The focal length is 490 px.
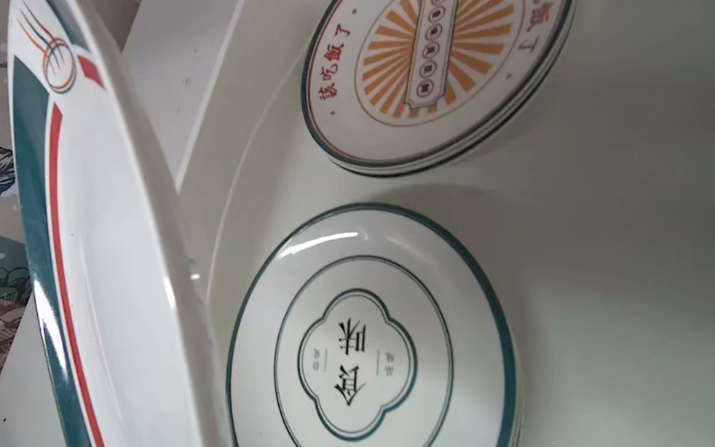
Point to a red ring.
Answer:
(89,262)

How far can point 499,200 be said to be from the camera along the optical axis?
0.299 metres

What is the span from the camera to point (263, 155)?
37.3cm

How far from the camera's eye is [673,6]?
0.283m

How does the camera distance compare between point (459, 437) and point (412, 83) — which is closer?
point (459, 437)

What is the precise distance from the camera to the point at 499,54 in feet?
1.004

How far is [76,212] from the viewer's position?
157 mm

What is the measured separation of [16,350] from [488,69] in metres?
0.664

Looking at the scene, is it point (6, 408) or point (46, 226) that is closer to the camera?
point (46, 226)

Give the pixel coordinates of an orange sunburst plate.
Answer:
[437, 34]

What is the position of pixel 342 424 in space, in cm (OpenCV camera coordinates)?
(-1.2, 10.9, 29.7)

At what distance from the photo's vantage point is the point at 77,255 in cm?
16.7

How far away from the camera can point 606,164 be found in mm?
276

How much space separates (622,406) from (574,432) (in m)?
0.021

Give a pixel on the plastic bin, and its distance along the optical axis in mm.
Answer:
[702, 156], 258 mm

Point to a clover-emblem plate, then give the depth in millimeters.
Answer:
[369,389], 294 millimeters

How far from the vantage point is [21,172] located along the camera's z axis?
0.580ft

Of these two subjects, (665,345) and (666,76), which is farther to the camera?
(666,76)

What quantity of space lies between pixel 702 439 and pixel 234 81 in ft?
0.999

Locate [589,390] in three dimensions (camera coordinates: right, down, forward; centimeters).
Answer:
(9.5, 6.8, 25.1)

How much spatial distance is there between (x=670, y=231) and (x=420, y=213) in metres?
0.105
